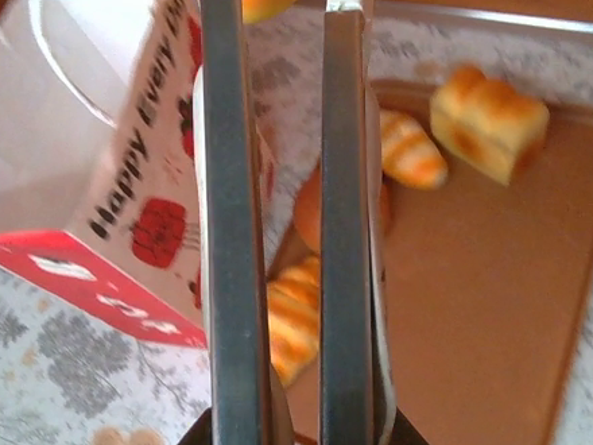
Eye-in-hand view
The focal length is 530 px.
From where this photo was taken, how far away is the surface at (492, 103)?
451 mm
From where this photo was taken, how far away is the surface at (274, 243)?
525 mm
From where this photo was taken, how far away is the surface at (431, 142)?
509 mm
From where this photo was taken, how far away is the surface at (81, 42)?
429 mm
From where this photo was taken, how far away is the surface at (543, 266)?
448 mm
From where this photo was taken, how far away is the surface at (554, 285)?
438 mm
